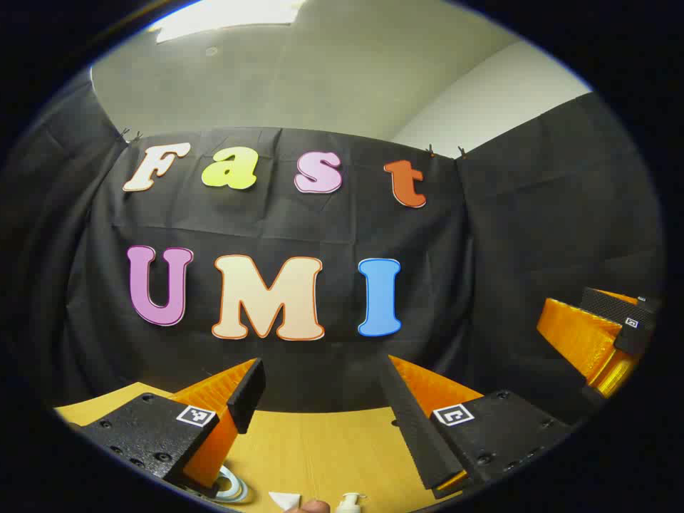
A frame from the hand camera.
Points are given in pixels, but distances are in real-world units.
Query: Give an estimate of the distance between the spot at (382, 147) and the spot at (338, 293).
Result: 85.8 cm.
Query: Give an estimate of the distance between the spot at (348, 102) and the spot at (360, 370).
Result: 288.1 cm.
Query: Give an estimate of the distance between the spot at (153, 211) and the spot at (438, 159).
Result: 142.7 cm.
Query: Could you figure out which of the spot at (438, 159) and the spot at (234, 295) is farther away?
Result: The spot at (438, 159).
